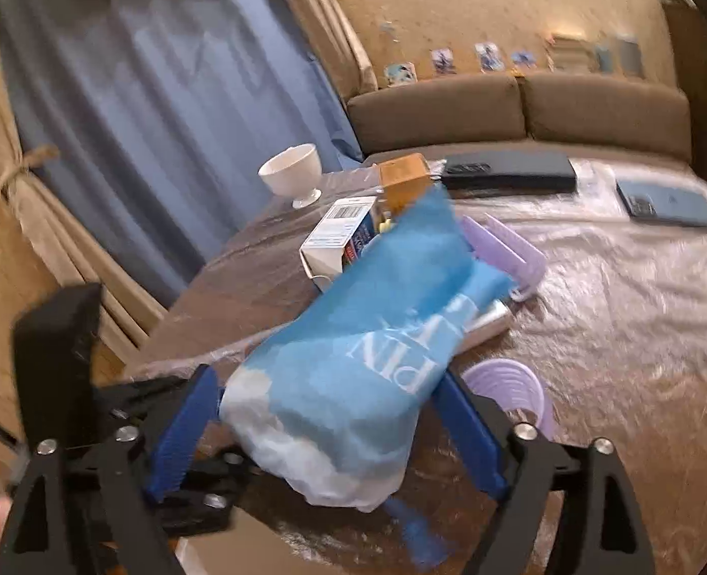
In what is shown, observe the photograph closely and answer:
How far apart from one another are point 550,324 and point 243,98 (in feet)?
4.164

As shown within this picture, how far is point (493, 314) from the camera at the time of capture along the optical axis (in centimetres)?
18.8

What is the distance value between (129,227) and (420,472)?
927mm

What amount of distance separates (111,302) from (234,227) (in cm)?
53.1

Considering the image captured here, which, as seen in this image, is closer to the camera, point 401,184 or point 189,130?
point 401,184

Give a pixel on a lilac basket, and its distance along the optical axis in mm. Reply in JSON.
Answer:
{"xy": [509, 258], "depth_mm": 195}

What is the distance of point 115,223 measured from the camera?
0.681 metres

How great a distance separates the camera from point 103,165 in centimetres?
62.4

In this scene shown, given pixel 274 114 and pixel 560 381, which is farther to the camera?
pixel 274 114

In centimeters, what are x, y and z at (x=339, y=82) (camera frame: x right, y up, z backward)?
(-5.5, 114.4, -147.9)

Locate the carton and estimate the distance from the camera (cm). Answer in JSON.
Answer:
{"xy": [337, 243], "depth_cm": 25.2}

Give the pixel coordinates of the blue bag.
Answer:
(372, 354)

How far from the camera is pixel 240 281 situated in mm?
359

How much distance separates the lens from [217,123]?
36.88 inches

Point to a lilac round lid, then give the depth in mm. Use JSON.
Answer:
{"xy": [514, 395], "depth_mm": 151}

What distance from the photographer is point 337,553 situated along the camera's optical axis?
0.126m

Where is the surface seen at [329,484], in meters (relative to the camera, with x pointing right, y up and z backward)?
(-0.008, -0.075, -0.102)

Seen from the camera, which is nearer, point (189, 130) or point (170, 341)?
point (170, 341)

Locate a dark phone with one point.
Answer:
(666,207)

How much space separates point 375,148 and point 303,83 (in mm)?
569

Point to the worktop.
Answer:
(621, 334)

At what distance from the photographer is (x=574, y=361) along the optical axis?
15.4 cm

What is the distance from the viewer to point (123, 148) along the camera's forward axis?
0.666 metres
